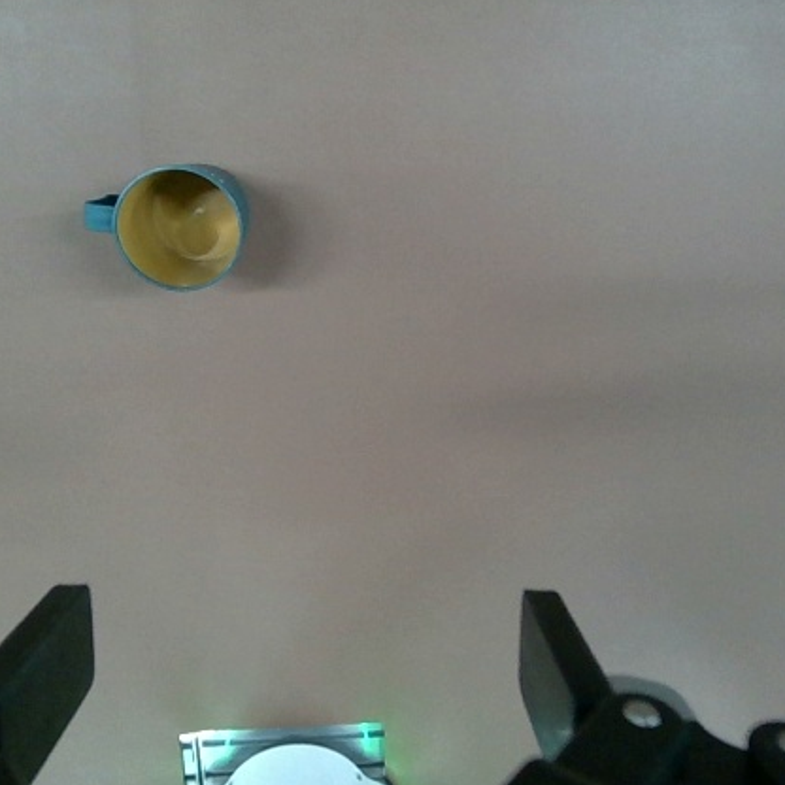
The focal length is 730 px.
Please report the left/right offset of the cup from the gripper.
left by 12.6 cm

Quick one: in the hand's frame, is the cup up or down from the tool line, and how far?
up by 10.6 cm

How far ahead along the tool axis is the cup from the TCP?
41.5 cm

